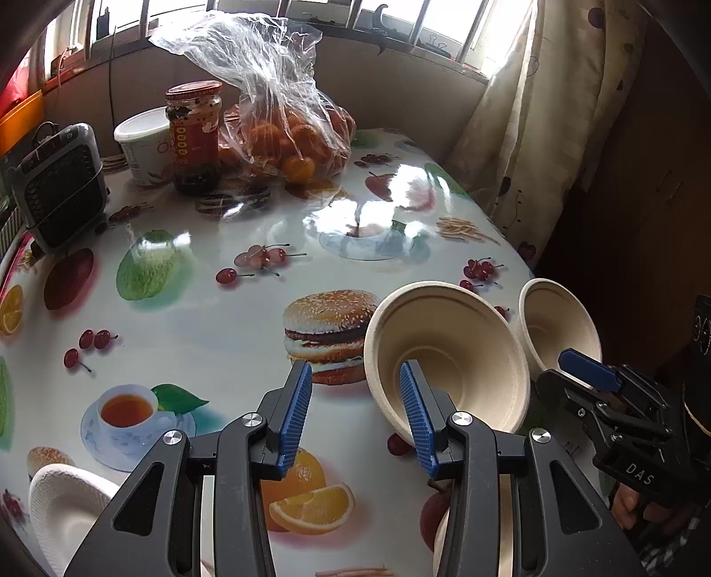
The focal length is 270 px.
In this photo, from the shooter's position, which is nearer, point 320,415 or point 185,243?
point 320,415

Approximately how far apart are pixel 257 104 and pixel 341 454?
0.374m

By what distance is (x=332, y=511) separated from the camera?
13.8 centimetres

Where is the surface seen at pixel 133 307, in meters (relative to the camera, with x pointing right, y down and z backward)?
(-0.191, 0.008, -0.181)

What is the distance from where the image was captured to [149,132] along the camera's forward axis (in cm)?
20.8

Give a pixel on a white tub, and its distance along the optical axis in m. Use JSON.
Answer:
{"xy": [142, 147], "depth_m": 0.217}

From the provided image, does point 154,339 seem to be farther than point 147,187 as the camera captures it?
No

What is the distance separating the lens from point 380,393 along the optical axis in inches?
5.71

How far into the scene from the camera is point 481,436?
66 mm

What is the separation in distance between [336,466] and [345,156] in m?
0.358

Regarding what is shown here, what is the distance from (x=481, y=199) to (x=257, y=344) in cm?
66.6

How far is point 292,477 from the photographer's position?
0.483ft

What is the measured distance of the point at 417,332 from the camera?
21.2 centimetres

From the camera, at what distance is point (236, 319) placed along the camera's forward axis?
0.666ft

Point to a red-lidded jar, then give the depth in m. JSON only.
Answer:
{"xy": [193, 133], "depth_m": 0.216}

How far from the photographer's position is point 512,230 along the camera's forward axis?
479 mm

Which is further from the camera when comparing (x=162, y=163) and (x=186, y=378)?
(x=162, y=163)

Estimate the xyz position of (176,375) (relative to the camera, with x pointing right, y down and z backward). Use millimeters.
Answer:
(-130, 57, -164)

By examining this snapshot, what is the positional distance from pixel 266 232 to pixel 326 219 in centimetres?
7.1

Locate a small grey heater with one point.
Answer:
(60, 187)
